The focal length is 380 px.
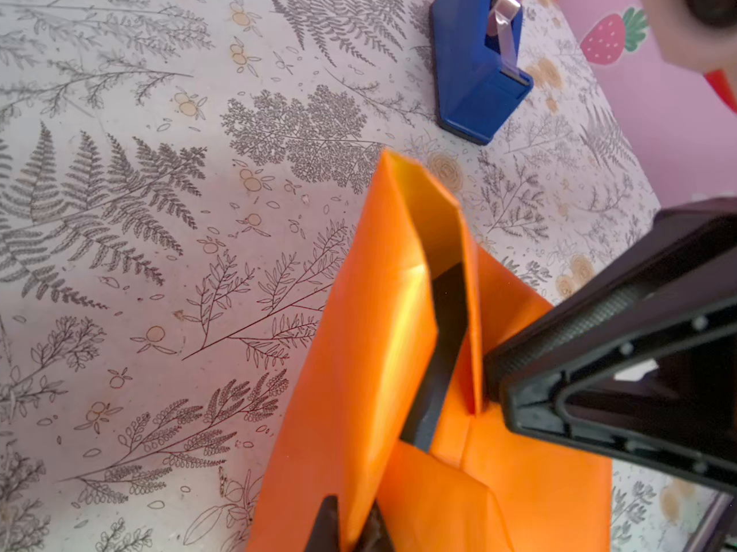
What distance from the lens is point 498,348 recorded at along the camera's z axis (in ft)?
0.388

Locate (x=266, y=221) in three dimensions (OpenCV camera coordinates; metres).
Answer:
(-0.065, -0.032, 0.242)

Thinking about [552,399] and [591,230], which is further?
[591,230]

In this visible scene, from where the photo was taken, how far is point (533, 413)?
0.336ft

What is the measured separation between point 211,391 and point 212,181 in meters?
0.117

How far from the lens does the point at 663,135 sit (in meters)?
0.557

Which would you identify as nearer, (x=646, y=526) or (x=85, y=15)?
(x=85, y=15)

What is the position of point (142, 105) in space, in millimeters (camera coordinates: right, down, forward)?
(-135, -95, 227)

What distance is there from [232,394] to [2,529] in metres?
0.098

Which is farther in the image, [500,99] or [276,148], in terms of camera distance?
[500,99]

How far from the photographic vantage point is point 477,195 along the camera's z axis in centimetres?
35.1

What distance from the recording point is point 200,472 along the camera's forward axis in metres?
0.181

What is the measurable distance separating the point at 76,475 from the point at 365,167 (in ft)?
0.797

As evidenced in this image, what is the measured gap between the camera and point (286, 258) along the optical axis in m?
0.240

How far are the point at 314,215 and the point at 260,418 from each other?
0.126 m

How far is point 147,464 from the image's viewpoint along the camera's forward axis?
0.172 meters

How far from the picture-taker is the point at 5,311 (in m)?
0.165
